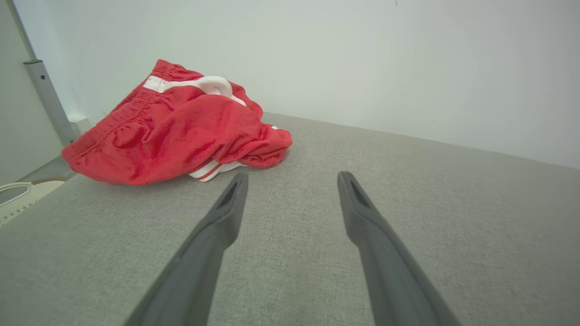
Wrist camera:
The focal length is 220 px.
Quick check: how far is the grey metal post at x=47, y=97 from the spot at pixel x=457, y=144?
1261 mm
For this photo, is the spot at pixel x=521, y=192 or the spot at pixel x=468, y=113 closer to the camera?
the spot at pixel x=521, y=192
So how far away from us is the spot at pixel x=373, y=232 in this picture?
74 mm
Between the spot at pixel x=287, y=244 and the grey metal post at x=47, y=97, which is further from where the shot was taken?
the grey metal post at x=47, y=97
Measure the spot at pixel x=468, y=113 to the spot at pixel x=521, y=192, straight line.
351 mm
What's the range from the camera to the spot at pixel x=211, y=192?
254 mm
